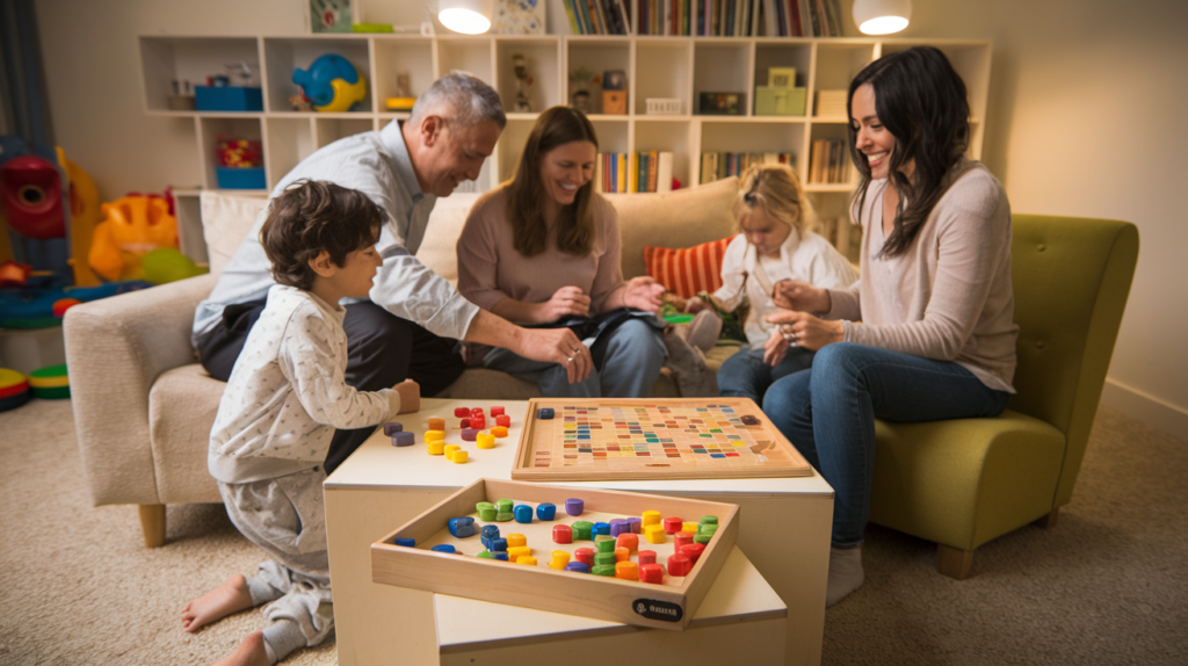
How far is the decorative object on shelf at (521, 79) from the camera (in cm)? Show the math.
Opposite edges: (522, 54), (524, 112)
Real size ≈ 30.1 cm
Size in the image = √((524 − 522)² + (112 − 54)²) = 58 px
Focal length ≈ 700 px
Depth = focal length × real size / size in the image = 700 × 30.1 / 58 = 363.3 cm
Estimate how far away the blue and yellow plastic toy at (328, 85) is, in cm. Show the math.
Opposite edges: (315, 60), (347, 109)
Real size ≈ 29.0 cm
Size in the image = √((347 − 315)² + (109 − 60)²) = 59 px
Depth = focal length × real size / size in the image = 700 × 29.0 / 59 = 344.1 cm
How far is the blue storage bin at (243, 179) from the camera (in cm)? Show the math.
Opposite edges: (216, 178), (265, 178)
Real size ≈ 24.9 cm
Size in the image = 265 − 216 = 49 px
Depth = focal length × real size / size in the image = 700 × 24.9 / 49 = 355.7 cm
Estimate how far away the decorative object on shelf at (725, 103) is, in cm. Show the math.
Opposite edges: (699, 103), (745, 103)
Real size ≈ 23.7 cm
Size in the image = 745 − 699 = 46 px
Depth = focal length × real size / size in the image = 700 × 23.7 / 46 = 360.7 cm
